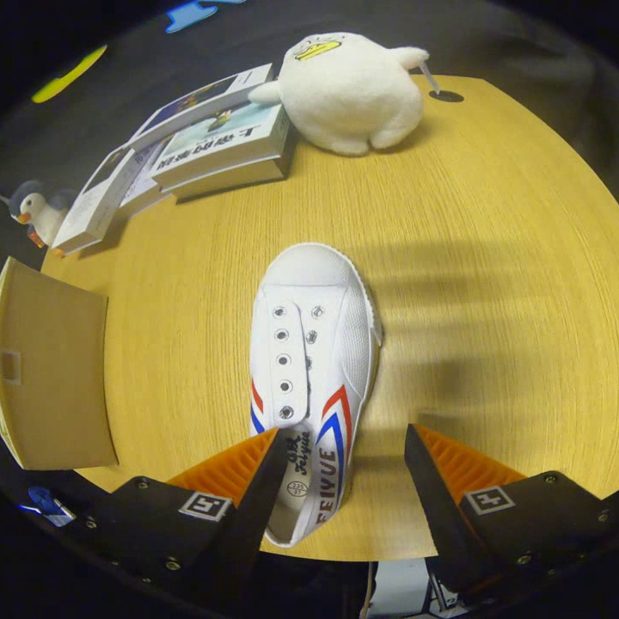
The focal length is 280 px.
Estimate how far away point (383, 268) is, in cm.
23.1
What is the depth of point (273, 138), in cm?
21.7
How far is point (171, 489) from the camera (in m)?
0.069
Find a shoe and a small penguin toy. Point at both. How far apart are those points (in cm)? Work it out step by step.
Shoe: at (314, 319), depth ≈ 17.8 cm
Small penguin toy: at (359, 121), depth ≈ 21.1 cm
Gap in the image plane ≈ 22.6 cm
Depth gap = 21.1 − 17.8 = 3.3 cm
Straight-line distance = √(gap in the image plane² + depth gap²) = √(22.6² + 3.3²) = 22.8 cm
